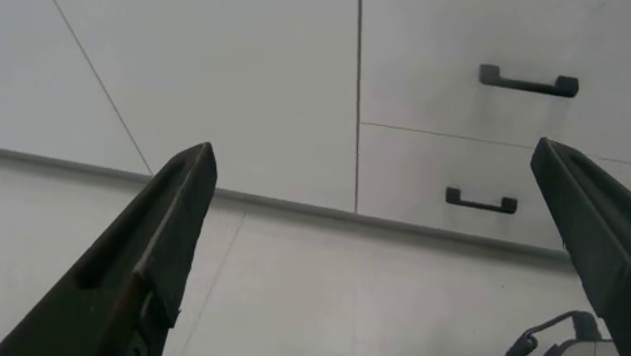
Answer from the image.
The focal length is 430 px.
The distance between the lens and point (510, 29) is 39.3 centimetres.
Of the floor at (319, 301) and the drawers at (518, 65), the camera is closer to the drawers.
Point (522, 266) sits 74.4 centimetres from the camera.
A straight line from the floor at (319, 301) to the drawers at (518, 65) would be 48.3 centimetres long.
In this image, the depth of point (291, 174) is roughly 66.8 centimetres.
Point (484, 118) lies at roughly 48.7 centimetres from the camera.
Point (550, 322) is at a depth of 67.8 centimetres.
